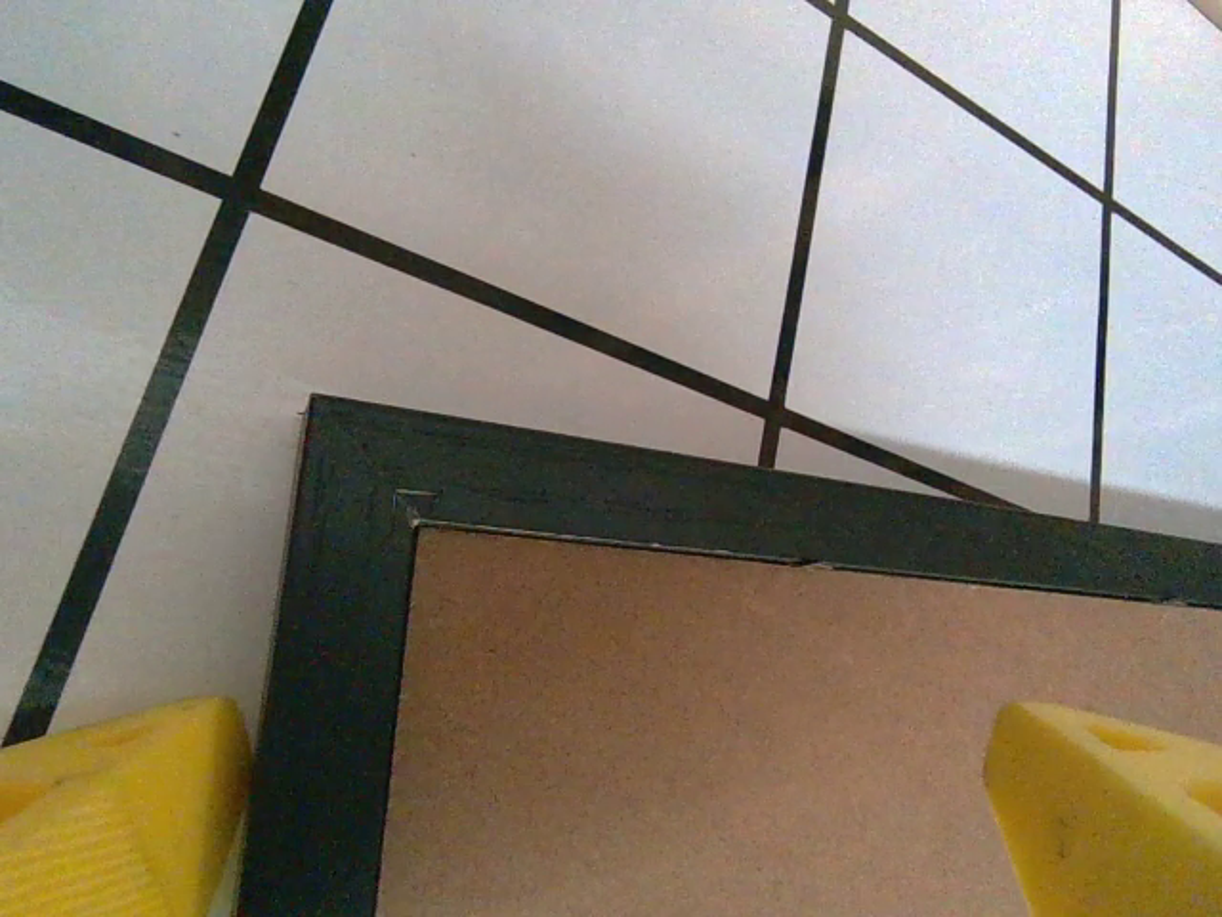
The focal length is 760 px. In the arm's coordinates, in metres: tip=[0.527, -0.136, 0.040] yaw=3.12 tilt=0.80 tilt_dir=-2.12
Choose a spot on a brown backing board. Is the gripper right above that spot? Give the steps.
Brown backing board: at (642, 734)
Going straight down, the gripper lands at: (545, 717)
Gap right in the image ≈ 0.016 m
Gap up in the image ≈ -0.004 m
Image right, in the arm's axes = (cos(yaw), sin(yaw)) = (cos(3.12), sin(3.12)) = (-1.000, 0.022)
Image up, in the arm's axes = (-sin(yaw), cos(yaw)) = (-0.022, -1.000)
Move = gap right · image right + gap up · image up = 0.016 · (-1.000, 0.022) + (-0.004) · (-0.022, -1.000) = (-0.016, 0.004) m
Goal = tip + move = (0.527, -0.136) + (-0.016, 0.004) = (0.511, -0.132) m
Distance to move = √((-0.016)² + 0.004²) = 0.016 m
Lined up (within 0.02 m)? 0.016 < 0.02, so yes
